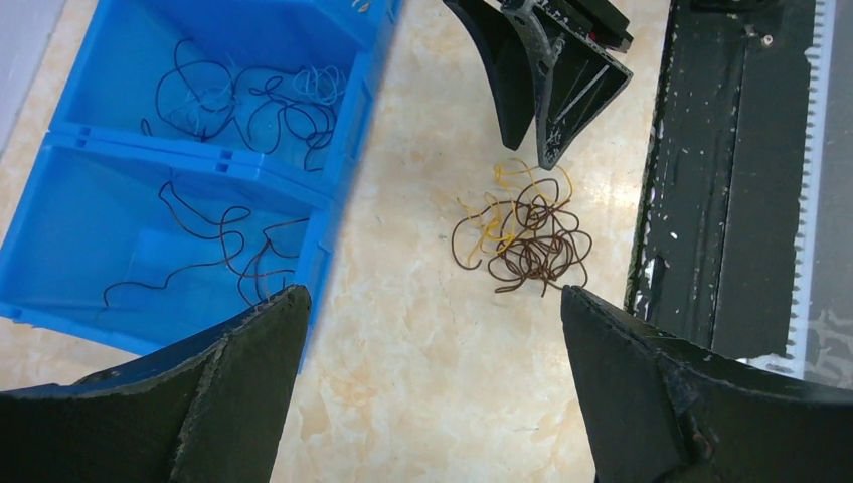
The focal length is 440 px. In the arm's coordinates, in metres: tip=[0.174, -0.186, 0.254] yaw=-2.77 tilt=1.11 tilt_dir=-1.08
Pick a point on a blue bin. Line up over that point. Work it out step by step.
Blue bin: pixel (117, 200)
Where the gripper would land: (495, 325)
Error right in the image ~ -0.356 m
Error up in the image ~ 0.116 m
Image right, in the arm's axes = (cos(yaw), sin(yaw)) = (cos(-2.77), sin(-2.77)) = (-0.932, -0.363)
Image up, in the arm's axes = (-sin(yaw), cos(yaw)) = (0.363, -0.932)
Move = error right * image right + error up * image up = -0.356 * (-0.932, -0.363) + 0.116 * (0.363, -0.932) = (0.374, 0.021) m
Target = tip + move = (0.174, -0.186) + (0.374, 0.021) = (0.548, -0.165) m
Distance to move = sqrt(0.374**2 + 0.021**2) = 0.375 m
Already lined up (within 0.02 m)? 0.375 >= 0.02, so no
